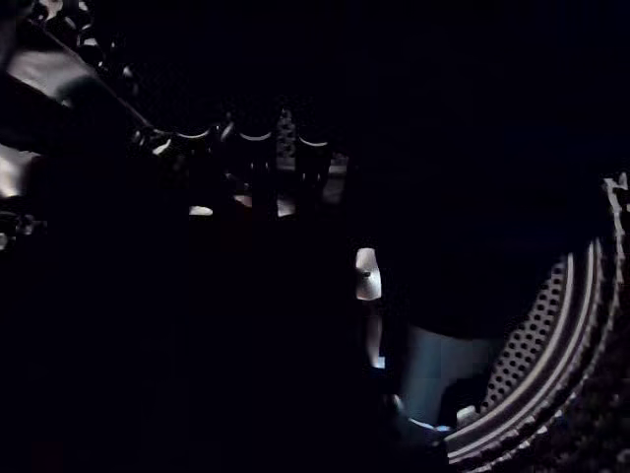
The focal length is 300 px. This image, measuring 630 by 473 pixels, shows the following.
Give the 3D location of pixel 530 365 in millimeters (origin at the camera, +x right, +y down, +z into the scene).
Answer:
(262, 149, 374)

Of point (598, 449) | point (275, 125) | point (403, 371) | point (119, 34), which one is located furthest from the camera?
point (598, 449)

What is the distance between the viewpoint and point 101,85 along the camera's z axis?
0.16 metres

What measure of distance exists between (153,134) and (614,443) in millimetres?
507

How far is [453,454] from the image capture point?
0.41 m

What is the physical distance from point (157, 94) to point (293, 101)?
0.432ft

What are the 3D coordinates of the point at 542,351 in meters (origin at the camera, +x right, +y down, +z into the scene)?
(0.275, 0.130, 0.369)

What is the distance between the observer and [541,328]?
0.37 meters

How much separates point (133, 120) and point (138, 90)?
0.054 ft

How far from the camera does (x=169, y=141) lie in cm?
16.6

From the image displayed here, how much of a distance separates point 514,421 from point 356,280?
15.20 inches

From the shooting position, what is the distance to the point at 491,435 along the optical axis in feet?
1.28

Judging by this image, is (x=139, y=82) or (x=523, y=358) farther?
(x=523, y=358)

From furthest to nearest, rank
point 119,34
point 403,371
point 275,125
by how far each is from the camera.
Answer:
1. point 275,125
2. point 403,371
3. point 119,34

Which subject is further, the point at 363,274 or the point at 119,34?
the point at 363,274

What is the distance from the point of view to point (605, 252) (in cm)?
34.7

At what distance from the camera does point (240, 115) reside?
0.14 metres

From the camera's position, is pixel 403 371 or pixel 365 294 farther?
pixel 365 294

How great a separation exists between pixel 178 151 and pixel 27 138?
0.210 ft

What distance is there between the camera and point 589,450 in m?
0.32

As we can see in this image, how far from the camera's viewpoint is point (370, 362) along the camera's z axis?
119 mm

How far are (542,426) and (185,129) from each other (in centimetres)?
48.4

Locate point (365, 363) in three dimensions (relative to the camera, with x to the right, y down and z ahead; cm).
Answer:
(1.7, 4.6, 11.8)
